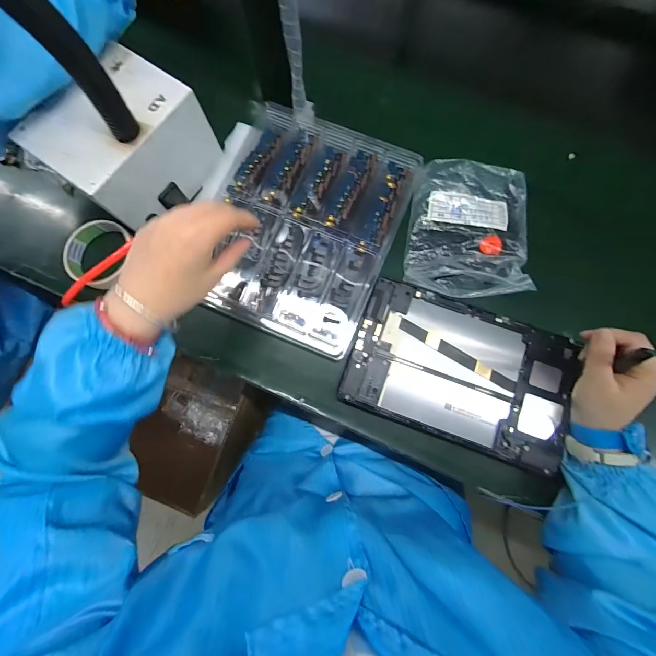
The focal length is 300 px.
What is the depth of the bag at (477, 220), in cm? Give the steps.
Edge pixels: (469, 160), (469, 299)
True size ≈ 17.3 cm
Size in pixels = 299 - 160 = 139 px
Distance from the camera = focal length × true size / size in pixels = 300 × 17.3 / 139 = 37.3 cm
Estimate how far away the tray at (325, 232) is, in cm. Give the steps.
Edge pixels: (334, 123), (251, 323)
True size ≈ 26.3 cm
Size in pixels = √((334 - 251)² + (323 - 123)²) = 217 px
Distance from the camera = focal length × true size / size in pixels = 300 × 26.3 / 217 = 36.4 cm
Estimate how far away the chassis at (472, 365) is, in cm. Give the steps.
Edge pixels: (356, 337), (568, 409)
True size ≈ 24.9 cm
Size in pixels = √((568 - 356)² + (409 - 337)²) = 224 px
Distance from the camera = focal length × true size / size in pixels = 300 × 24.9 / 224 = 33.3 cm
